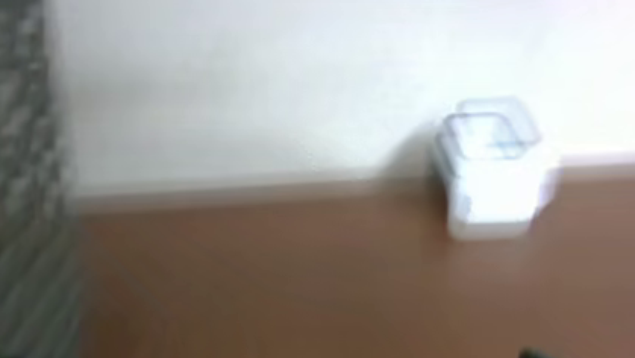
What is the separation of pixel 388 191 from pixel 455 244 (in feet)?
0.453

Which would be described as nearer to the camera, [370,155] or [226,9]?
[226,9]

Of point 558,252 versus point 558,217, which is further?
point 558,217

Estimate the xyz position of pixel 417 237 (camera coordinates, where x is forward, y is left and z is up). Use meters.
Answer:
(0.513, -0.101, -0.060)

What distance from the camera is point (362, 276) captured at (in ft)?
1.471

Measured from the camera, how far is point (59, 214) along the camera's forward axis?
296 mm

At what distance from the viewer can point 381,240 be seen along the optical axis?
508 millimetres

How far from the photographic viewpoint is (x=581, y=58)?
621 millimetres

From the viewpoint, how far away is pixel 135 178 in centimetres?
63.0

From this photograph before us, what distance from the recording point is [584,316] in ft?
1.298

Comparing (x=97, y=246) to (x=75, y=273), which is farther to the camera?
(x=97, y=246)

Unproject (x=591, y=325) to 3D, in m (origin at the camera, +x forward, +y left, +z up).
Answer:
(0.386, -0.208, -0.112)

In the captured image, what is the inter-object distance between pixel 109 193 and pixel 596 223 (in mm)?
573

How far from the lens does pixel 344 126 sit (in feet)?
2.058

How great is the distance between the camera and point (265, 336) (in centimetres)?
37.7

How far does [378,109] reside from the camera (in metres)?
0.623

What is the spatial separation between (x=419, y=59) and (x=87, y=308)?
45.2 centimetres

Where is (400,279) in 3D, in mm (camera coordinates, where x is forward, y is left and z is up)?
(443, -73, -90)

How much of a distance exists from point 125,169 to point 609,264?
0.547 m

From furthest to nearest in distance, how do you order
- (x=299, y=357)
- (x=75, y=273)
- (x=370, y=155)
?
(x=370, y=155)
(x=299, y=357)
(x=75, y=273)

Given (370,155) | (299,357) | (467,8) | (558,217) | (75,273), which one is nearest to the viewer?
(75,273)

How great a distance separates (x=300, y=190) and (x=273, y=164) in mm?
51

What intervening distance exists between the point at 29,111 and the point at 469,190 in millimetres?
408
